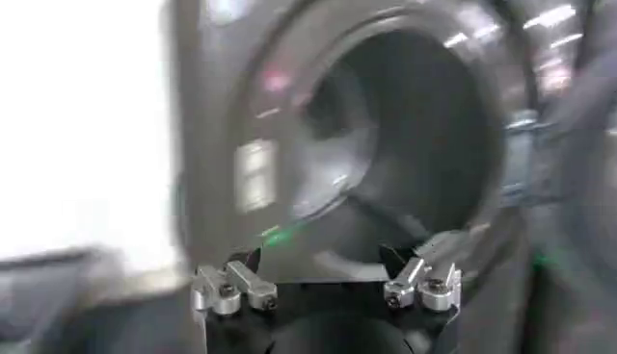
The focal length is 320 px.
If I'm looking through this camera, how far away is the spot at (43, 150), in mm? 850 mm.
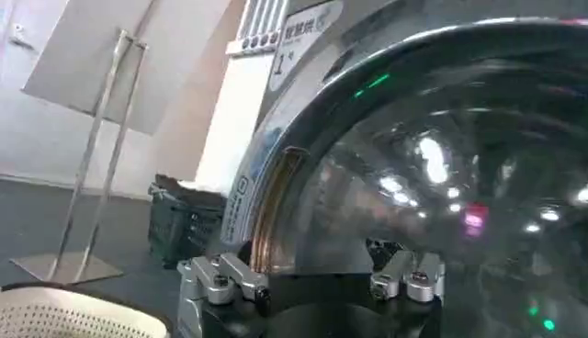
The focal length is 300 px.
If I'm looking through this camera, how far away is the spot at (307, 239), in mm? 306 mm.
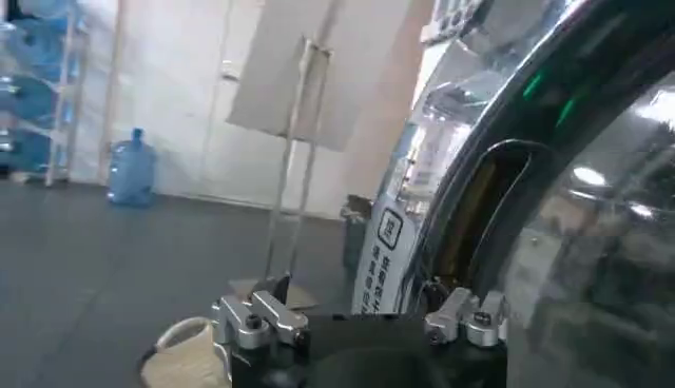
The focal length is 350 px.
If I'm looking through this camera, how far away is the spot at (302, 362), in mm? 126 mm.
